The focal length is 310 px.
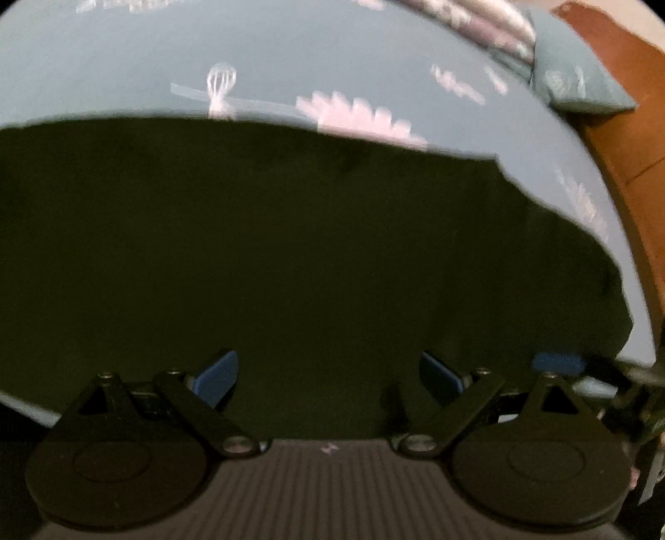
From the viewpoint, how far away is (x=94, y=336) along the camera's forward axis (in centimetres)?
13.5

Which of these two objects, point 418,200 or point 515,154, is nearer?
point 418,200

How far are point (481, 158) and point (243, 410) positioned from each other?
35.4 centimetres

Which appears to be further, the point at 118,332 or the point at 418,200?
the point at 418,200

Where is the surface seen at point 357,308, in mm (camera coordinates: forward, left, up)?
(197, -18, -18)

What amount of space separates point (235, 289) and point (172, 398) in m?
0.097

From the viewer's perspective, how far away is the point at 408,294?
0.706 feet

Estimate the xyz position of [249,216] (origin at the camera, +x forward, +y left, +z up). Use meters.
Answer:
(0.192, 0.051, 0.041)

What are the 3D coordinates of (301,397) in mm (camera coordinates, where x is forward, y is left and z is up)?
(168, 16, -68)

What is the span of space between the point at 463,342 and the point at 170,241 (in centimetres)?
21.9

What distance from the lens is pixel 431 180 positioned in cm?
26.8

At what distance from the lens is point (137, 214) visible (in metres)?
0.165

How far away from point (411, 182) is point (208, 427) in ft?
0.814

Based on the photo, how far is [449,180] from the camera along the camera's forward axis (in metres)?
0.278

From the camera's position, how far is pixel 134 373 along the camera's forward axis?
5.45 inches

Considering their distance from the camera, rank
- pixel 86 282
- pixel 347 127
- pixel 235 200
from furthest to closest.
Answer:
pixel 347 127
pixel 235 200
pixel 86 282

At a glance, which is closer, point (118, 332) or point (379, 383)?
point (118, 332)

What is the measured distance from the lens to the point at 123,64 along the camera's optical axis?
0.212m

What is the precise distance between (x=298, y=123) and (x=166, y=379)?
0.240 m

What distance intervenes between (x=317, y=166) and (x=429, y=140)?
0.171 m

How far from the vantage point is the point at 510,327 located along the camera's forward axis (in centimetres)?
24.6

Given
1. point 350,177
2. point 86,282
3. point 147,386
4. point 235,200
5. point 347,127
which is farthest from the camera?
point 347,127

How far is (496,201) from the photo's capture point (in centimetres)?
30.0
